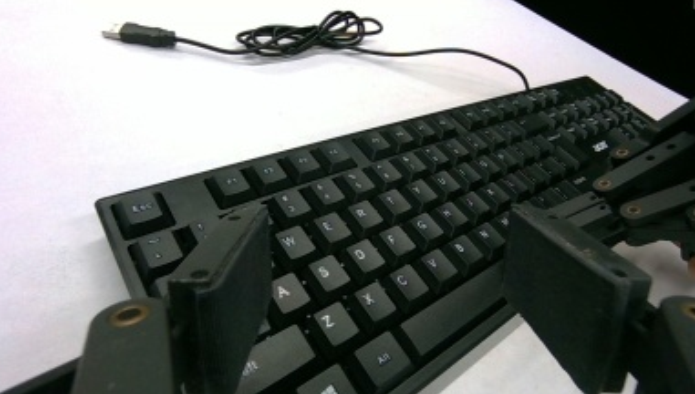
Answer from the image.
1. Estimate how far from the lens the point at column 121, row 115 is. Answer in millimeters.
228mm.
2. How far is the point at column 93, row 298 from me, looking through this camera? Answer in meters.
0.154m.
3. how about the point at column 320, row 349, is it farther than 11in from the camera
No.
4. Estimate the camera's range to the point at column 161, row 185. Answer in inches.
6.8in.
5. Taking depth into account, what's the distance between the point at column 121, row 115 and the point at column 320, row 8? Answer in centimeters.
24.5cm.
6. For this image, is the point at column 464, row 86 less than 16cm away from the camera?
No.
